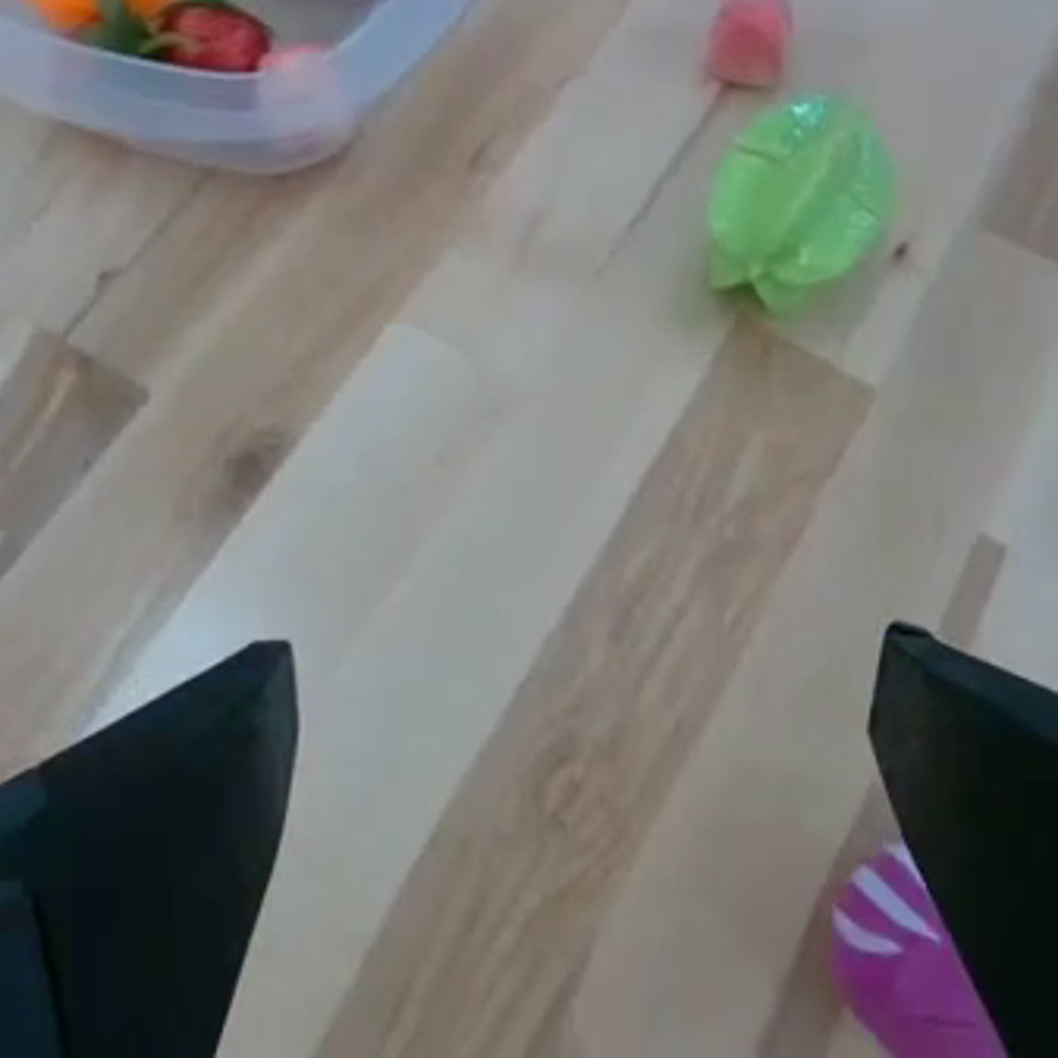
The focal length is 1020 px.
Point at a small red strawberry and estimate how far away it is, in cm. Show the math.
Location: (211, 36)
Opposite edges: (161, 36), (271, 36)
Size in pixels = 271 - 161 = 110 px
Real size ≈ 3.1 cm
Depth = focal length * real size / size in pixels = 1020 * 3.1 / 110 = 28.7 cm
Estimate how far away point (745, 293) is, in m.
0.313
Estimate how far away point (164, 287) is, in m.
0.302
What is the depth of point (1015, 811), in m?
0.081
